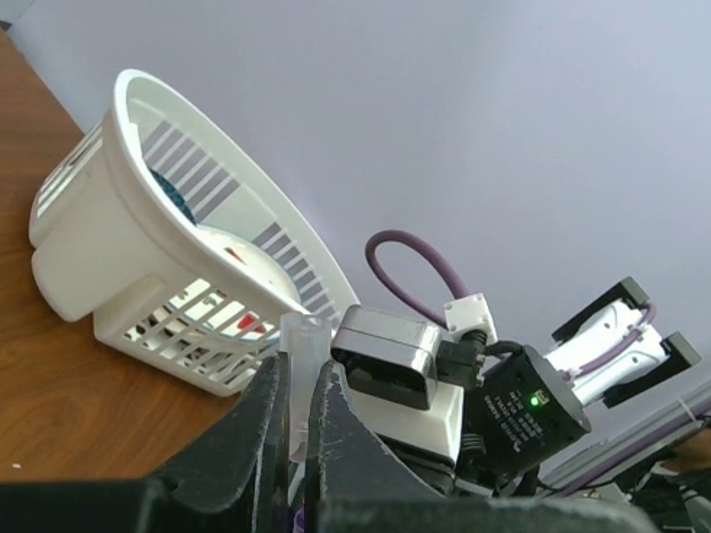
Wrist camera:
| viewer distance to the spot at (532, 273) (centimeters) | 79.1 |
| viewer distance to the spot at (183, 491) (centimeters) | 6.9 |
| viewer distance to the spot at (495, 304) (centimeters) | 80.4 |
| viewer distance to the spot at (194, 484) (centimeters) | 7.2 |
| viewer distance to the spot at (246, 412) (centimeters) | 10.4 |
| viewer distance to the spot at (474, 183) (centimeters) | 78.4 |
